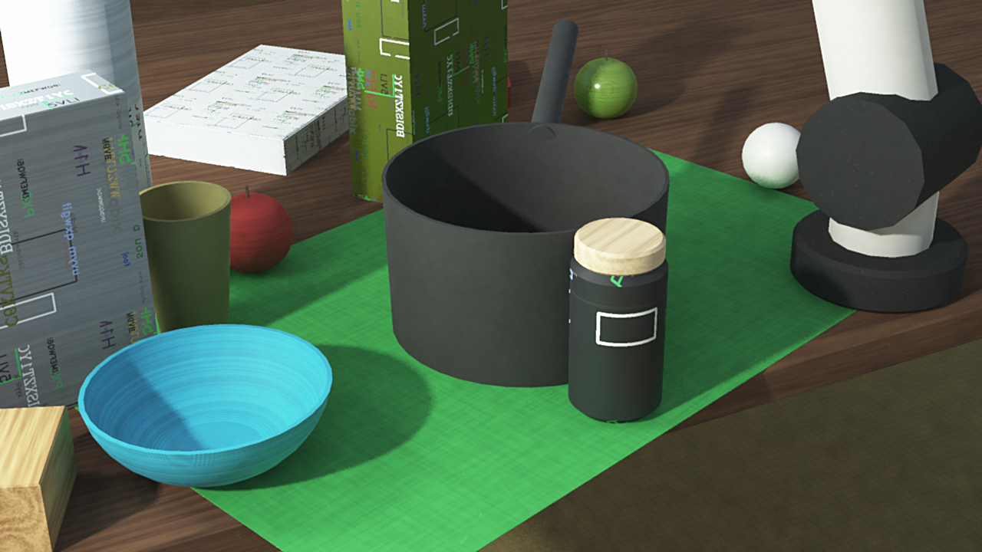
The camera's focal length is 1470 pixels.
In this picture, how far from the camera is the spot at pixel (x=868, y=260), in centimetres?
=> 107.4 cm
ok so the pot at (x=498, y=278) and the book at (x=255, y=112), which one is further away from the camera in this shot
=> the book
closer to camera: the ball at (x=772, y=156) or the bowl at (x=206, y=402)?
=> the bowl
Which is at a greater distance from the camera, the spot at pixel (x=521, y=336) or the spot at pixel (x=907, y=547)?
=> the spot at pixel (x=907, y=547)
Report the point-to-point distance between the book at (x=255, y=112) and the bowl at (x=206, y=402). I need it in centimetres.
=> 47.3 cm
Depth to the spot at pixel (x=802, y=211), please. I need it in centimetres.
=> 123.6 cm
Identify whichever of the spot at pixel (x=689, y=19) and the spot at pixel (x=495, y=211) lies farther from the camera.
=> the spot at pixel (x=689, y=19)
